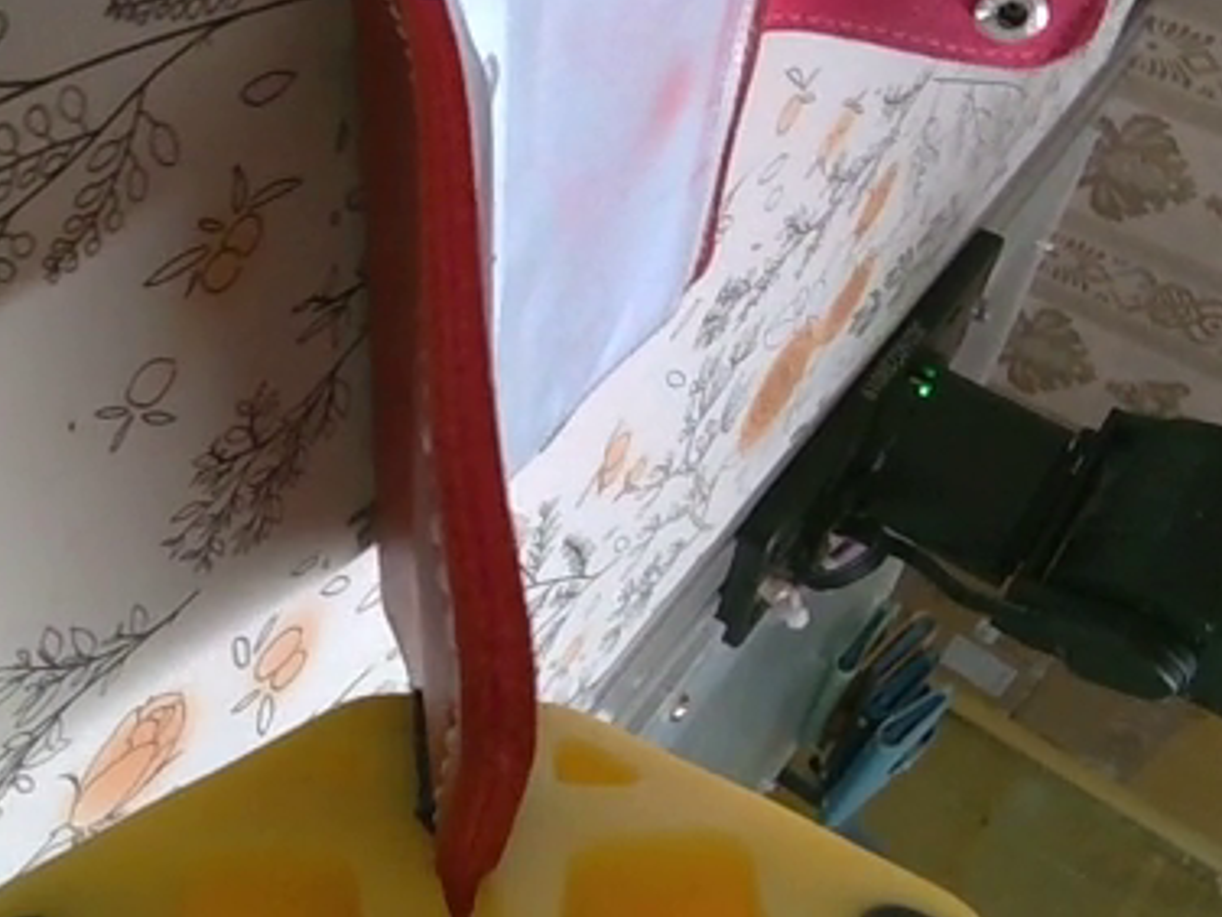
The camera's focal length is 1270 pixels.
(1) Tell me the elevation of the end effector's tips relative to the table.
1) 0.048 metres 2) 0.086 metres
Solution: 1
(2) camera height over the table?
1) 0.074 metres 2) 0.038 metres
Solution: 1
